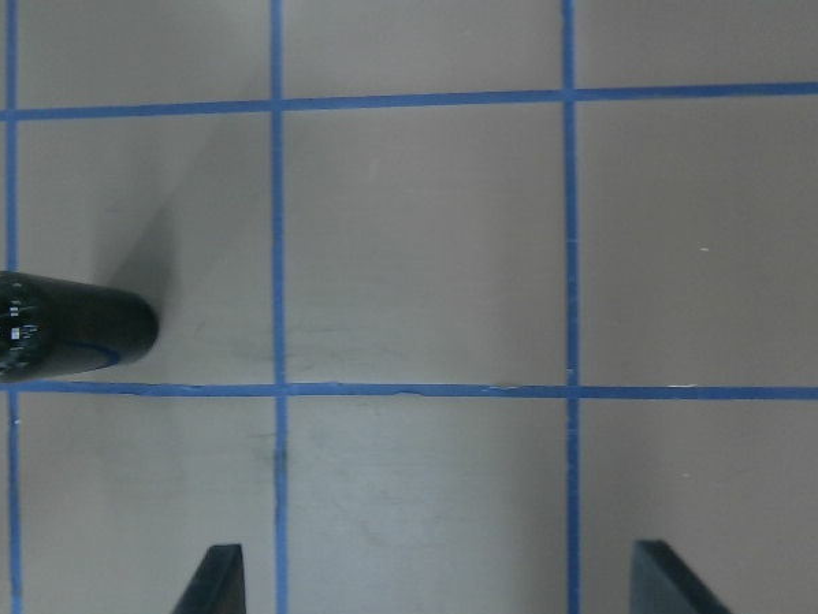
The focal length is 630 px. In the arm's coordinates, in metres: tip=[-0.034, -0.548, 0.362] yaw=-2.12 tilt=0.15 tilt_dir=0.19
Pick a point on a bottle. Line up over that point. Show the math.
Bottle: pixel (14, 327)
Where the gripper would land: (445, 403)
Gap right in the picture ≈ -0.255 m
Gap up in the picture ≈ 0.063 m
Picture right, in the arm's axes = (cos(yaw), sin(yaw)) = (cos(-2.12), sin(-2.12)) = (-0.522, -0.853)
Picture up, in the arm's axes = (-sin(yaw), cos(yaw)) = (0.853, -0.522)
Move = gap right · picture right + gap up · picture up = -0.255 · (-0.522, -0.853) + 0.063 · (0.853, -0.522) = (0.187, 0.185) m
New position = tip + move = (-0.034, -0.548) + (0.187, 0.185) = (0.153, -0.363) m
Length of the move = √(0.187² + 0.185²) = 0.263 m
Lined up before the move (within 0.02 m)? 0.263 ≥ 0.02, so no
